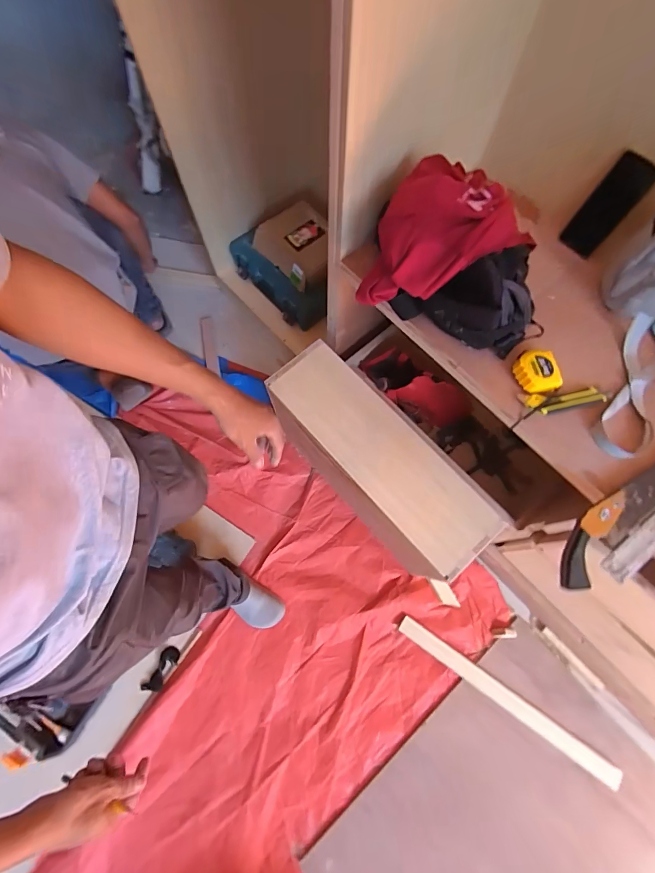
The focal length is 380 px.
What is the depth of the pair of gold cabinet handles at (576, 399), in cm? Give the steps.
Opposite edges: (538, 409), (605, 393)
True size: about 12.0 cm
Size in pixels = sqrt((605 - 538)^2 + (409 - 393)^2) = 69 px
Depth = focal length * true size / size in pixels = 380 * 12.0 / 69 = 66.1 cm
